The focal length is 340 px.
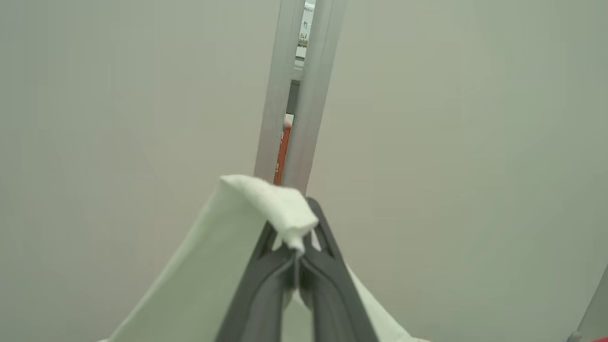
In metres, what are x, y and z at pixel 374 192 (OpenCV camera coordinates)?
(0.108, 0.034, 0.520)

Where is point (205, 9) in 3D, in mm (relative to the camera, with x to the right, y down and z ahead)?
(-112, -184, 384)

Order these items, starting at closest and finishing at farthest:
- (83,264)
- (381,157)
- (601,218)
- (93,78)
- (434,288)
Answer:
(93,78) < (83,264) < (381,157) < (434,288) < (601,218)

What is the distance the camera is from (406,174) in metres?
0.532

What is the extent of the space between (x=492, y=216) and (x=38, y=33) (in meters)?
0.721

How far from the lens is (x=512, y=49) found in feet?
1.811

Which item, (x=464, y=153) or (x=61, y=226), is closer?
(x=61, y=226)

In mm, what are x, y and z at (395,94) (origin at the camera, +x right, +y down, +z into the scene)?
(132, -110, 496)

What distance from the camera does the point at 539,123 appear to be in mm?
611

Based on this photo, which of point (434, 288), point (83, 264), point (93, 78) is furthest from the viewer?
point (434, 288)

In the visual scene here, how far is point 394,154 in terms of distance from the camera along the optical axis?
51.7cm

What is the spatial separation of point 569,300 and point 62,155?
3.461 ft

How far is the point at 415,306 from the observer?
608 mm

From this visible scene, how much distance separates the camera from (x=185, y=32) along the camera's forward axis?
1.249 ft

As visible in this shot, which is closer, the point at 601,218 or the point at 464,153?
the point at 464,153

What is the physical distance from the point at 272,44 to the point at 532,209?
0.586 meters

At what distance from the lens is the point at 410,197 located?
54.5 cm

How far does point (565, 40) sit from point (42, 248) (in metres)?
0.843

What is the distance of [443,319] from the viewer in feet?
2.116

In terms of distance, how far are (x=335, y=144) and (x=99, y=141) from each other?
0.299m

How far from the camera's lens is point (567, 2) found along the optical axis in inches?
22.50

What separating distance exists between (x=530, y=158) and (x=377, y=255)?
1.115 ft

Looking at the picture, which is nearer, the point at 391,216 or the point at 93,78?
the point at 93,78
